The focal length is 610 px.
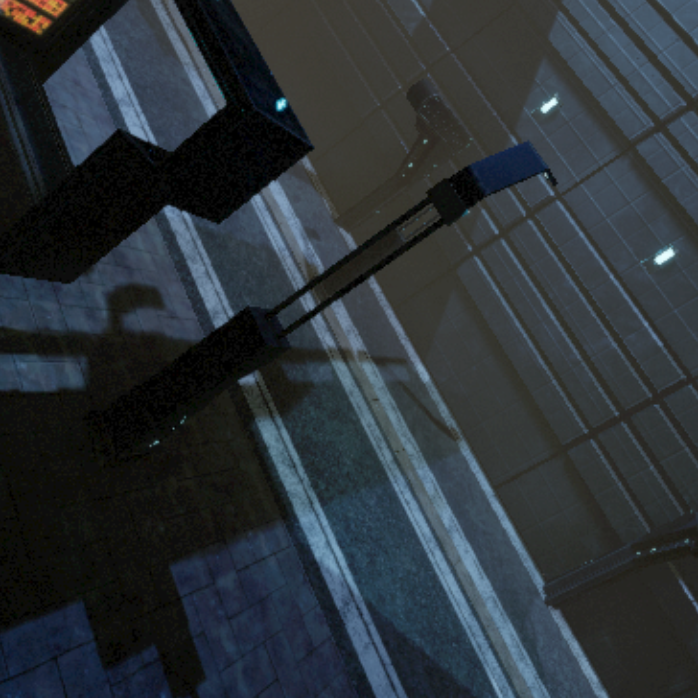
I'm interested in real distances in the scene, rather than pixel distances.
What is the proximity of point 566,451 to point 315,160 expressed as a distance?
12306 millimetres

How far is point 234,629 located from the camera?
749 cm

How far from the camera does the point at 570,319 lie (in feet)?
54.2

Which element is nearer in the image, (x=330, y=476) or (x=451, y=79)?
(x=330, y=476)

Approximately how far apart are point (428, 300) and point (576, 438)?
572 cm

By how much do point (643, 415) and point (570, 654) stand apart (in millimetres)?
6042

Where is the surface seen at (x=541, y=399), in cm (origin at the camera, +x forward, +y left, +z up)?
(1684, -531, -131)

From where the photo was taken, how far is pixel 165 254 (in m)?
10.3

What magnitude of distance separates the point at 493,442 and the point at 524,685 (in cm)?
636

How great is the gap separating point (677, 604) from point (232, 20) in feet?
52.8

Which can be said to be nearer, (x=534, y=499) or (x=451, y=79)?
(x=534, y=499)

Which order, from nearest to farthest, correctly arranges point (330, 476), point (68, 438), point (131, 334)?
point (68, 438), point (131, 334), point (330, 476)

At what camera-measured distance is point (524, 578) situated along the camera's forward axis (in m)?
15.8

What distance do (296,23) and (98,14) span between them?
48.3 feet

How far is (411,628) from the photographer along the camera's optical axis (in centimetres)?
1048

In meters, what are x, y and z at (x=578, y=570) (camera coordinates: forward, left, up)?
(16.11, -5.86, -5.51)

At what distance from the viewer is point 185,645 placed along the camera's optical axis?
270 inches

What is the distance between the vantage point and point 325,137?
20.5 m

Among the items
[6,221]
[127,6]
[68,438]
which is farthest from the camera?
[127,6]

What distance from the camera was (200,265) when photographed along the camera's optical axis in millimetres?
11052

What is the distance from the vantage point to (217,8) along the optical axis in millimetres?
6437

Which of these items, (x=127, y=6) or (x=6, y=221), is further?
(x=127, y=6)

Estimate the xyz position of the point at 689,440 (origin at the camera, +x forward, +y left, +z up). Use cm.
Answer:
(1525, -850, -220)
